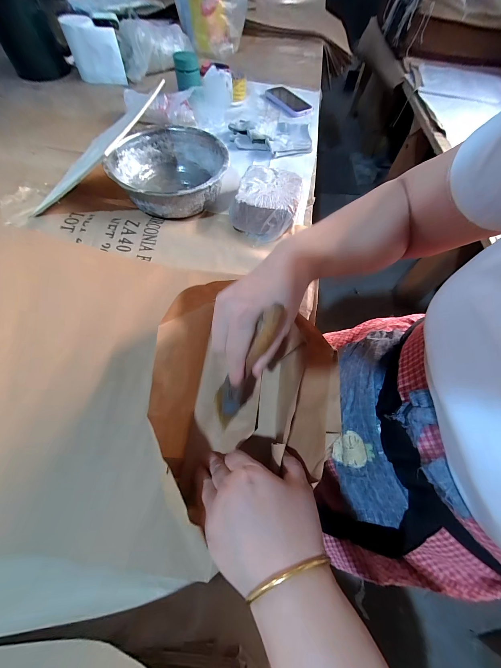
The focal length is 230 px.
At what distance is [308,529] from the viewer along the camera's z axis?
6.55 inches

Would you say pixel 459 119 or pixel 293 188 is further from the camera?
pixel 459 119

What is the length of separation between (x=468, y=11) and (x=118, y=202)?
186.9cm

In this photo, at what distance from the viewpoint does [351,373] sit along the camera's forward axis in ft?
1.061

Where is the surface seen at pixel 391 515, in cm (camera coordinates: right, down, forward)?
(15.7, 20.3, 26.2)

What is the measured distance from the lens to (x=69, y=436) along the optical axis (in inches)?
10.31

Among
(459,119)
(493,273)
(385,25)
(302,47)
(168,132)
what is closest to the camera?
(493,273)

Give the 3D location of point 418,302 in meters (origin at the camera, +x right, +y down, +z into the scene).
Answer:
(0.867, -0.165, 1.213)

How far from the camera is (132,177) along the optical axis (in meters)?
0.484

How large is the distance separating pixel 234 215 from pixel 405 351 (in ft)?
1.154

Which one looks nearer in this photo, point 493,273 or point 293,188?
point 493,273

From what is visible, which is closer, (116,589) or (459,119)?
(116,589)

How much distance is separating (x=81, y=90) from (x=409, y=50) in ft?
5.154

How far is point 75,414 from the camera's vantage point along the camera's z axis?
0.275m

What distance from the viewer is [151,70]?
822 millimetres

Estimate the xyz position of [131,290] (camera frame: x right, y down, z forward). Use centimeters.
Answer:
(-17.5, -6.4, 34.5)

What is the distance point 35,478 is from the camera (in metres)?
0.234

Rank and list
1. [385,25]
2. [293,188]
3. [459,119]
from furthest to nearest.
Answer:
[385,25] → [459,119] → [293,188]

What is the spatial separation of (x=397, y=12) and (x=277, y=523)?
82.76 inches

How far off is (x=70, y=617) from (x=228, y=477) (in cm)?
20.4

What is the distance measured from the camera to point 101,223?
1.424 ft

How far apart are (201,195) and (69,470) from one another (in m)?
0.443

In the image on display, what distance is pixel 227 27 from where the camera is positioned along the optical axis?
898 millimetres
